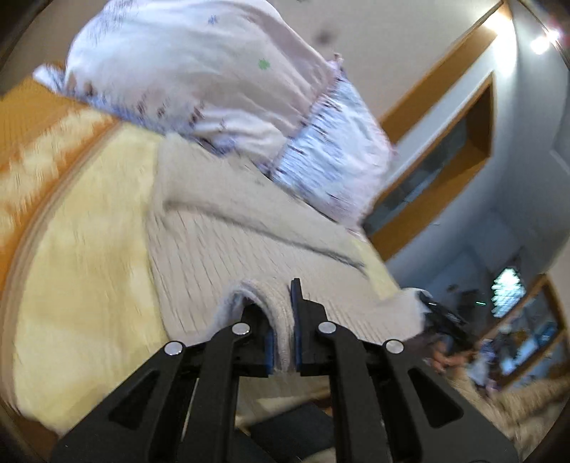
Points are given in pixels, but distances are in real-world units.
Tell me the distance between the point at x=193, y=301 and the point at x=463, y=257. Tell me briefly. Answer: Best guess: 201.9 in.
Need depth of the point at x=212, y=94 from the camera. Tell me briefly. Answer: Close to 12.2 in.
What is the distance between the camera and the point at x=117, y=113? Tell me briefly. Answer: About 9.9 in.
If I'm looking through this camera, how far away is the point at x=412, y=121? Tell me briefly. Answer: Roughly 27.9 in.
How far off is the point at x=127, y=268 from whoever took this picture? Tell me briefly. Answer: Looks like 5.5 in.
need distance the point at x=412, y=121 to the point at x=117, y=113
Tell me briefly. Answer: roughly 38.4 in
